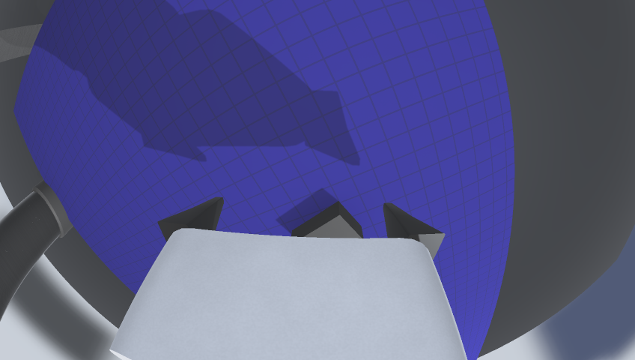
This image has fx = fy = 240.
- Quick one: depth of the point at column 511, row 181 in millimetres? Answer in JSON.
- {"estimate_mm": 160}
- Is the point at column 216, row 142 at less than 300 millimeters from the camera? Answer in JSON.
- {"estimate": true}
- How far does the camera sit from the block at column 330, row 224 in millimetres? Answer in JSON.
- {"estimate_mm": 161}
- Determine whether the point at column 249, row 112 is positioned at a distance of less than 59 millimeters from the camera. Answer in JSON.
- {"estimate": false}
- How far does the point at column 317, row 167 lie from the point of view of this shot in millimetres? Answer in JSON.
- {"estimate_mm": 159}
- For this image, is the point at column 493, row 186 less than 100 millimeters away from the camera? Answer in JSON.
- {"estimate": false}
